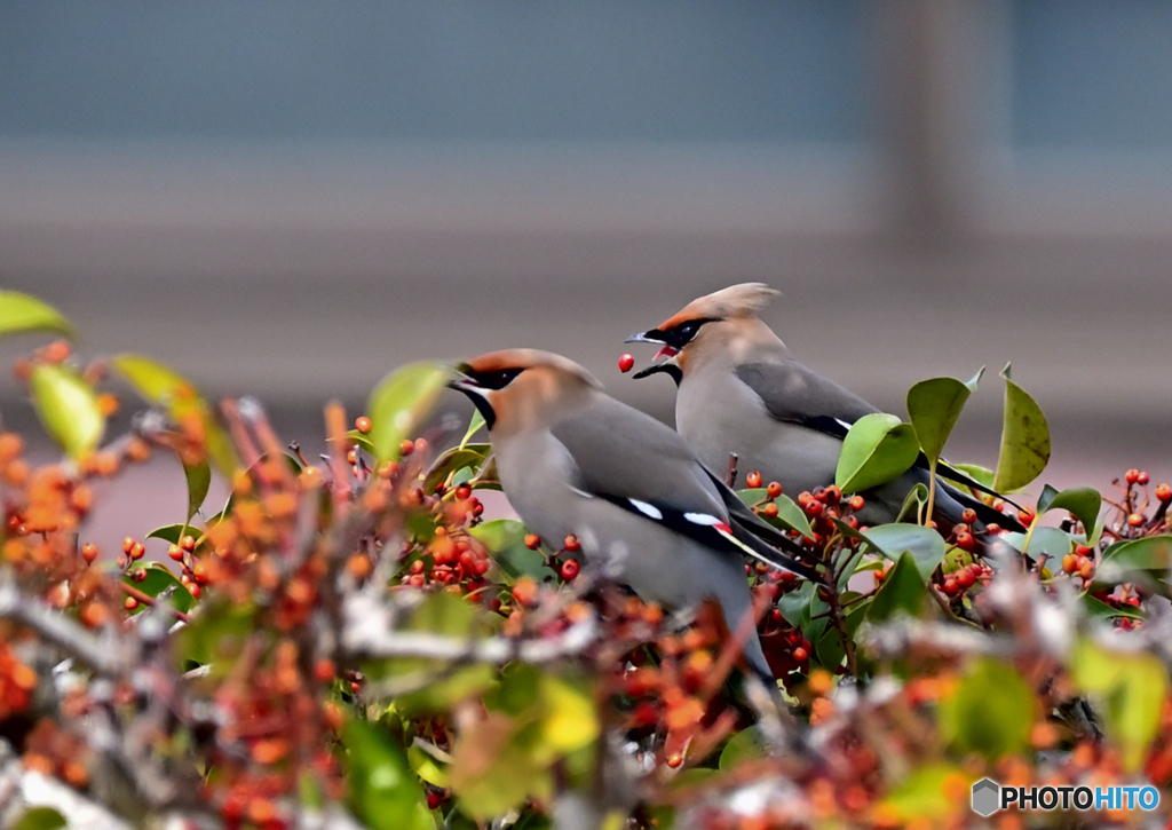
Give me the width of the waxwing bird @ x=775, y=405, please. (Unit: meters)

about 0.05 metres

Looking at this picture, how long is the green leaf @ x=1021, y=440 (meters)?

about 0.04 metres

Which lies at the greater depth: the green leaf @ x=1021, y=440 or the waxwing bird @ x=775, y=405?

the waxwing bird

